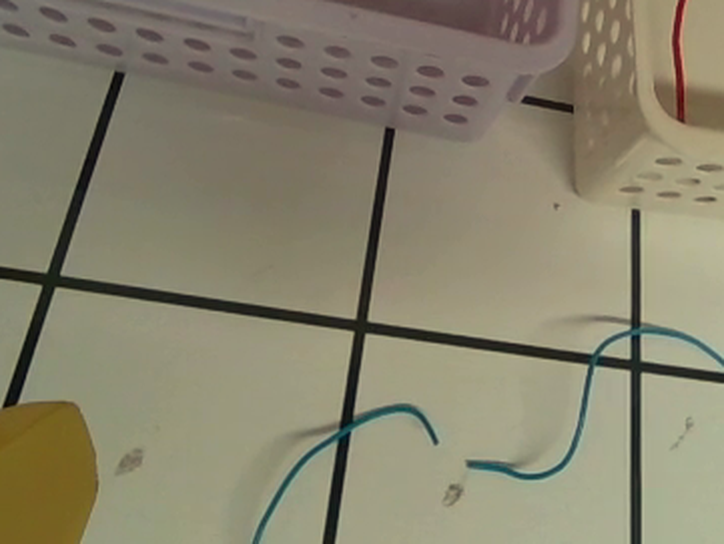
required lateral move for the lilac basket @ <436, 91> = left
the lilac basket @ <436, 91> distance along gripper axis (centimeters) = 17.7
